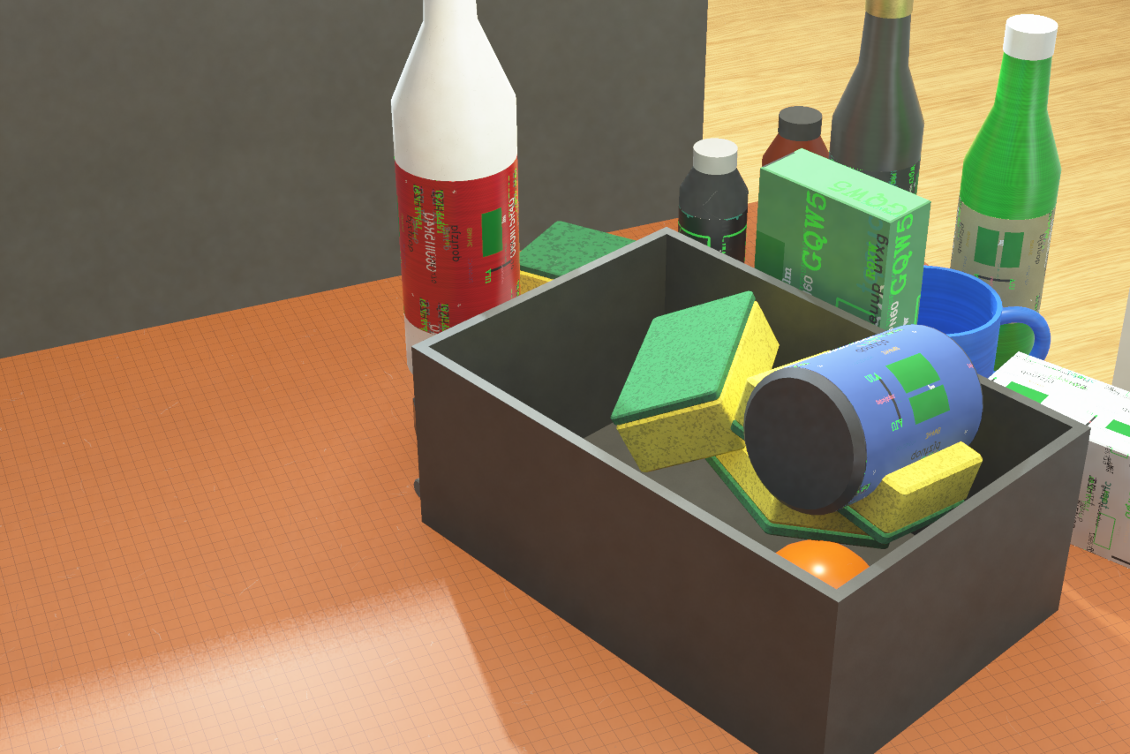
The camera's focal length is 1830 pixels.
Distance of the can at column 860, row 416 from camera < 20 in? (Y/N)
N
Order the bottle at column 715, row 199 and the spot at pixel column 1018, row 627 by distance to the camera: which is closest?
The spot at pixel column 1018, row 627
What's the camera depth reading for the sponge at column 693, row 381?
38 in
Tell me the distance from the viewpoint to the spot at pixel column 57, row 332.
59 in
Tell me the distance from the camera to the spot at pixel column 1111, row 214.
109 in
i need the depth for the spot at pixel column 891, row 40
45 in
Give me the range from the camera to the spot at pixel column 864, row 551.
41 in
